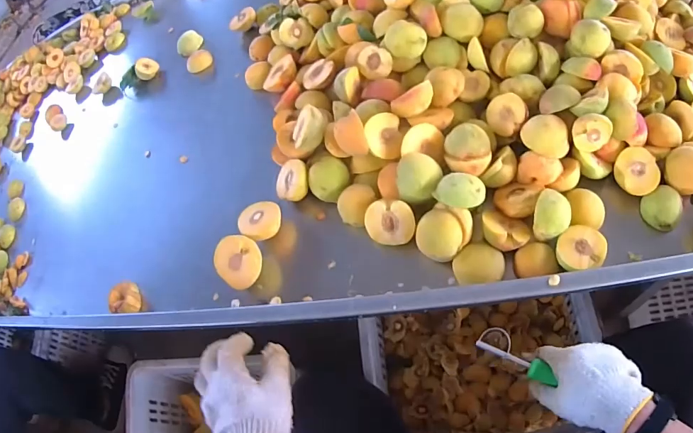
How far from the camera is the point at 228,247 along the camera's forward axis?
573 millimetres

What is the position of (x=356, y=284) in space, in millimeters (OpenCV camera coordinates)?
(12, 87, 554)

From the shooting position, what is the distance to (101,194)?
2.629ft

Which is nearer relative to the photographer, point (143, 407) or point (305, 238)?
point (305, 238)

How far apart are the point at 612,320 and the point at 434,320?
440 millimetres

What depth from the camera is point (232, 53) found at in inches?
33.74

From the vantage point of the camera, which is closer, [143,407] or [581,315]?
[581,315]

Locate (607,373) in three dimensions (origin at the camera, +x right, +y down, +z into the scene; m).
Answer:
(0.248, 0.152, 0.345)

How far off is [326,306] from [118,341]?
0.83 m

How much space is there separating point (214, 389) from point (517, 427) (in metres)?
0.46

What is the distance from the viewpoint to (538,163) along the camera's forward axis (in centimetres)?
50.8

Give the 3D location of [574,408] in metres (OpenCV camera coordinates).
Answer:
(0.215, 0.186, 0.347)

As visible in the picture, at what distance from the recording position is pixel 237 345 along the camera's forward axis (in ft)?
1.46

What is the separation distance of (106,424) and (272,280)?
713mm

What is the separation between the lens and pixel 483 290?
1.493ft

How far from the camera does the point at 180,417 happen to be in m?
0.81

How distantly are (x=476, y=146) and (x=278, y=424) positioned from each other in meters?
0.39

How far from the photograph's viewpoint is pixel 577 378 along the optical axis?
1.174ft

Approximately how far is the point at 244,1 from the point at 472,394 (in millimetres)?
988

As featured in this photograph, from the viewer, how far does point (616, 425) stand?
313 mm
